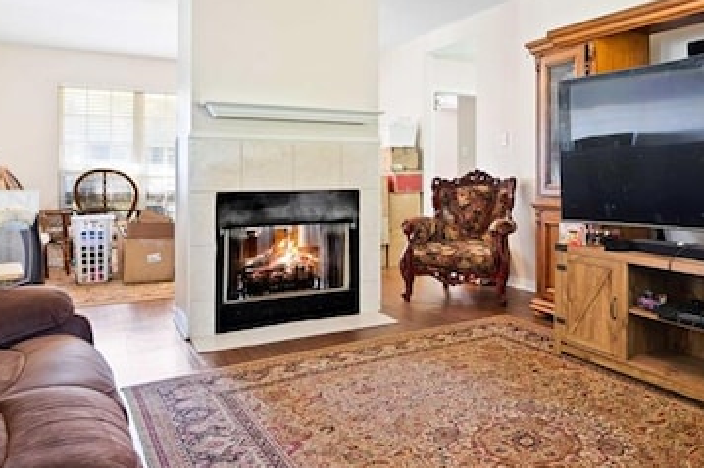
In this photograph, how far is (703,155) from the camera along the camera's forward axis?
2382 millimetres

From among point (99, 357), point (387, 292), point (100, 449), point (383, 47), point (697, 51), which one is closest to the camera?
point (100, 449)

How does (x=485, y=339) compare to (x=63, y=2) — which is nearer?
(x=485, y=339)

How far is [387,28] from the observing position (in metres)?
5.82

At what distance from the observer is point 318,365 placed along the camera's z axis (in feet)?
10.2

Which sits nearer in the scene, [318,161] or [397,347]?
[397,347]

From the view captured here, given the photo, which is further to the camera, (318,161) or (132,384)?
(318,161)

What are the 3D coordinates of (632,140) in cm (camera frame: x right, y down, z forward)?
(146, -49, 272)

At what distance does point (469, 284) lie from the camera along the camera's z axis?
15.1 ft

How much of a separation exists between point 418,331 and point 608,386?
1.29 m

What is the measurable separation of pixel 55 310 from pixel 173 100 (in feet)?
20.8

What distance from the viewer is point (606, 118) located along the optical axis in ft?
9.34

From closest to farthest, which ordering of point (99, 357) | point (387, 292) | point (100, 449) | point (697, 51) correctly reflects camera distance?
1. point (100, 449)
2. point (99, 357)
3. point (697, 51)
4. point (387, 292)

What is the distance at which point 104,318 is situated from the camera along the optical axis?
4384 millimetres

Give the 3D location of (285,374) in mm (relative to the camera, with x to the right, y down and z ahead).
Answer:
(-307, 696, 2991)

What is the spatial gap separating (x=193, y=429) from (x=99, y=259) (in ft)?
12.8

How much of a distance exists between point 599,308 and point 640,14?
5.66 ft

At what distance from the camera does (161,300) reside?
4931mm

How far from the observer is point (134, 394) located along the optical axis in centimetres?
287

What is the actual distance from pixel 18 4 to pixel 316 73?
3462 millimetres

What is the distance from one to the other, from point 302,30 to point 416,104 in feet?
9.69

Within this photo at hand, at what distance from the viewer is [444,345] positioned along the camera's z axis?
3.29 m

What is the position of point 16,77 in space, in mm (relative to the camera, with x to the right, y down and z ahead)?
(-3938, -1920, 7362)
